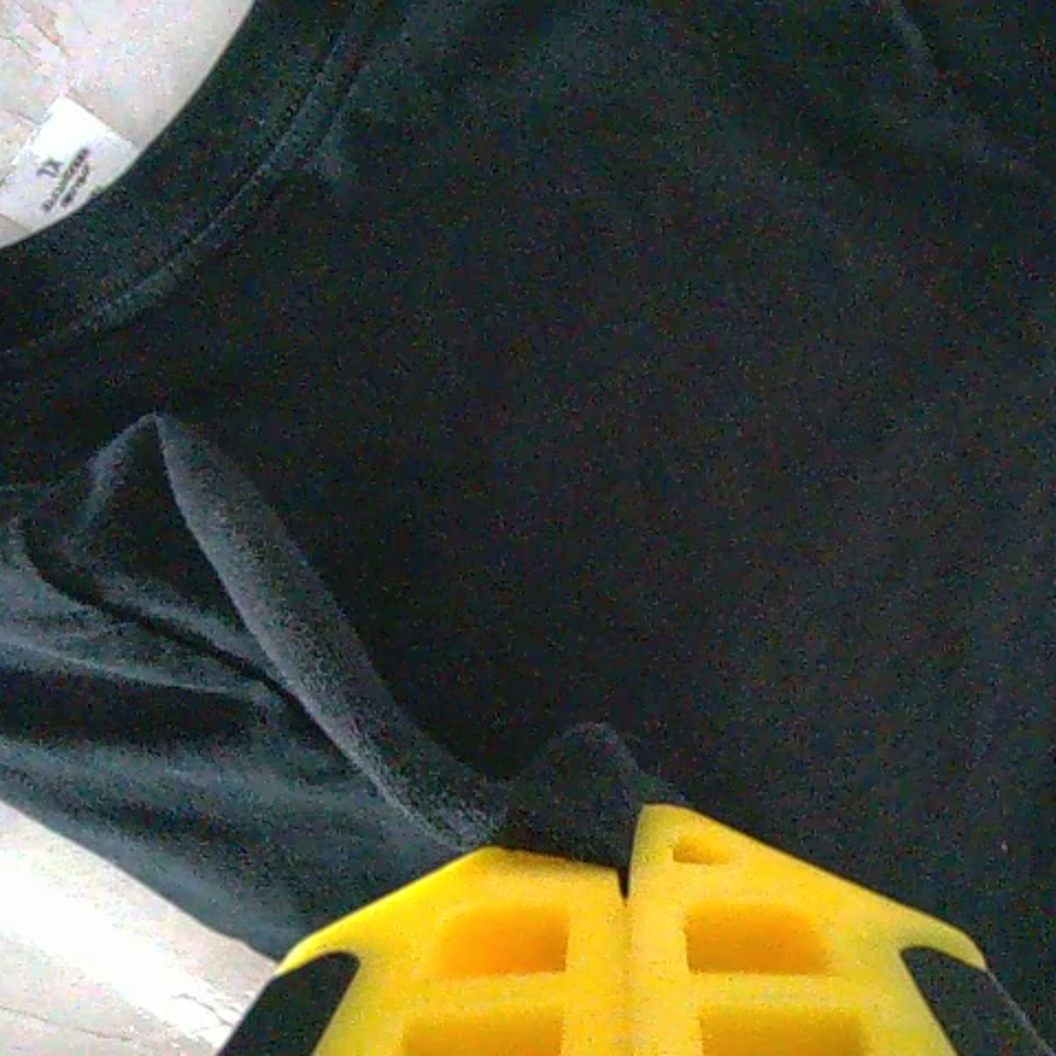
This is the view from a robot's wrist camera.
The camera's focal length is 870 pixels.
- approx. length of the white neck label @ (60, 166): 3 cm.
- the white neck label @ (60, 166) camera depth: 20 cm.
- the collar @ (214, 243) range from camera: 21 cm.
